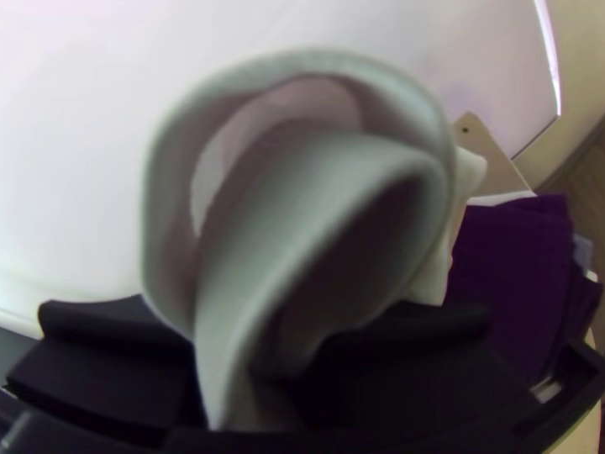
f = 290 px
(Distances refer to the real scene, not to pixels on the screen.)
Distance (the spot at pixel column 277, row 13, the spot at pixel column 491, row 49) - 34 centimeters
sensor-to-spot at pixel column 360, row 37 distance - 29 centimeters
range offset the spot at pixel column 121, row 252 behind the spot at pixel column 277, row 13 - 33 centimeters
